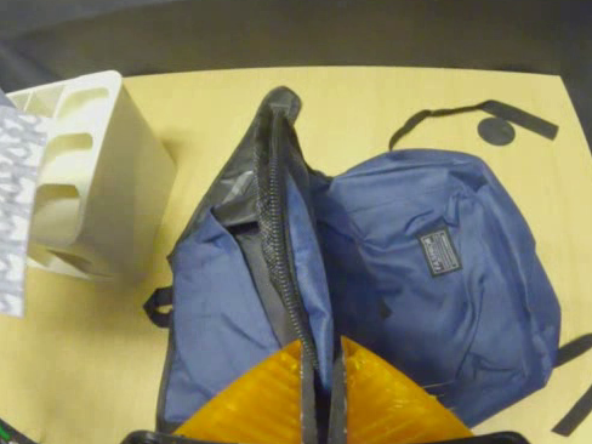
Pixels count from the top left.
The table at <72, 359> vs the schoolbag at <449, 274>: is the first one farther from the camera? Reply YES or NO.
YES
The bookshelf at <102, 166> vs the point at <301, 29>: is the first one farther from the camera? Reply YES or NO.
NO
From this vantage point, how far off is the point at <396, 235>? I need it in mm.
377
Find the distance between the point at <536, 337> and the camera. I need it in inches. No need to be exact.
12
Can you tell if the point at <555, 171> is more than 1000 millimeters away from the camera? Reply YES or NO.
NO
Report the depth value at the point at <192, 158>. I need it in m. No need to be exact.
0.56
